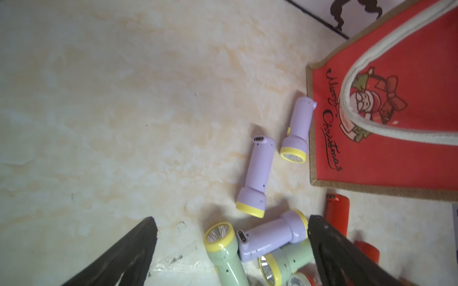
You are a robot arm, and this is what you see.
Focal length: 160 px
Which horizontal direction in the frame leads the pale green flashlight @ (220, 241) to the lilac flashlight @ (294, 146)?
right

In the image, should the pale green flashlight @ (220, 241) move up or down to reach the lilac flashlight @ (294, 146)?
up

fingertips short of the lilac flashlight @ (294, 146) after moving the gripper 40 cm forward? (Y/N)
N

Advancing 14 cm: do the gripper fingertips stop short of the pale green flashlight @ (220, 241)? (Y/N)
N

